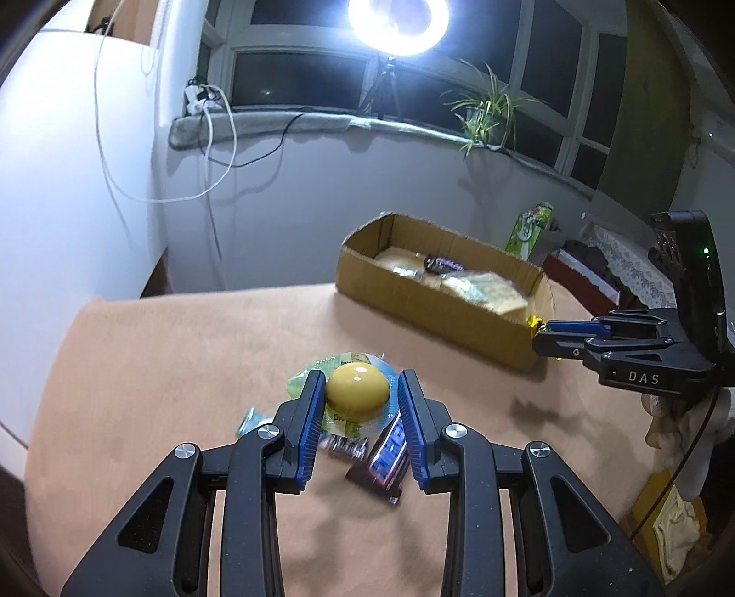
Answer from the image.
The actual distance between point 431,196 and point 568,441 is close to 69.3 centimeters.
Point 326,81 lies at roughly 103.5 centimeters from the camera.
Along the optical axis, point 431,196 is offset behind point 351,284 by 41.5 centimeters.
